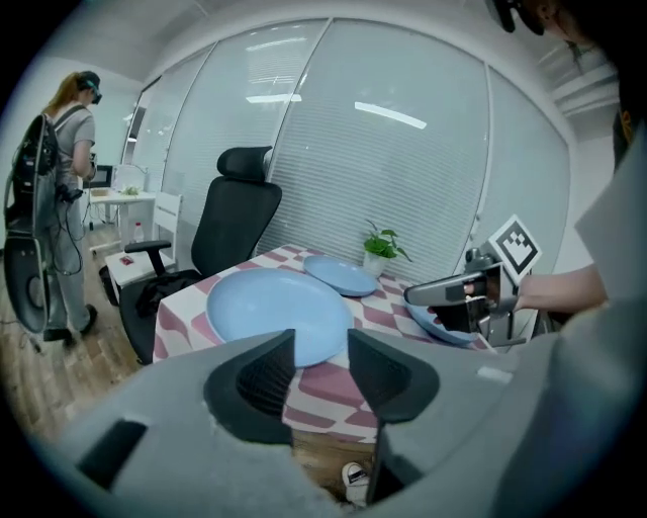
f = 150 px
Q1. When you look at this picture and think about how far things are from the camera, which would you say is nearer, pixel 352,244 or pixel 278,193? Format: JSON
A1. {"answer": "pixel 278,193"}

Q2. Pixel 278,213 vs pixel 226,264: is the first one nearer the camera? Format: JSON
A2. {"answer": false}

Q3. camera to pixel 308,151 distance pls
In m, please. Format: JSON
A3. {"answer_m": 0.663}

Q4. At what distance from the camera does pixel 427,229 appear? In m, please. Format: JSON
A4. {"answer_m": 0.656}

Q5. depth from camera for pixel 279,159
In m, please. Format: JSON
A5. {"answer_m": 0.696}

Q6. Work out how far pixel 278,213 is from pixel 308,151. In m, please. Format: JSON
A6. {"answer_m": 0.354}

